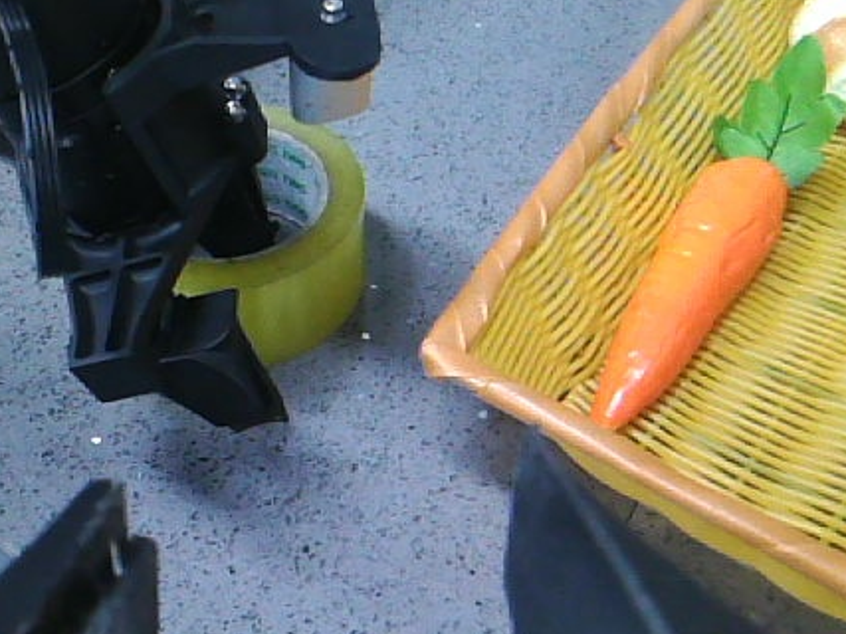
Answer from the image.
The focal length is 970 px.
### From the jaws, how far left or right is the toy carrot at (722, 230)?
Compared with the fingertips, the toy carrot at (722, 230) sits off to the side by 15.3 centimeters right.

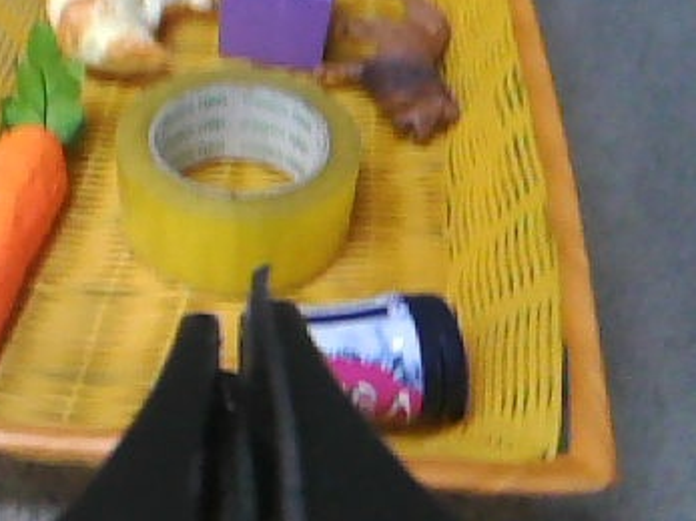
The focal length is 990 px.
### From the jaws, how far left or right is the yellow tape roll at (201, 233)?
Compared with the fingertips, the yellow tape roll at (201, 233) sits off to the side by 1.4 centimeters left.

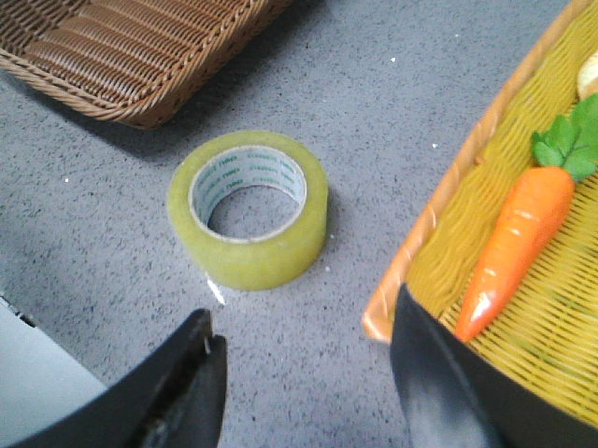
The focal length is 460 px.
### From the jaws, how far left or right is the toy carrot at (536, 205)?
Compared with the fingertips, the toy carrot at (536, 205) sits off to the side by 15.4 centimeters right.

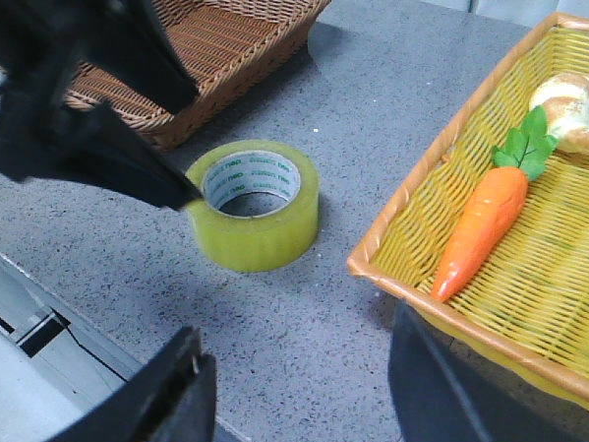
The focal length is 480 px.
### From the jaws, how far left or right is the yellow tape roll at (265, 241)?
Compared with the fingertips, the yellow tape roll at (265, 241) sits off to the side by 2.3 centimeters left.

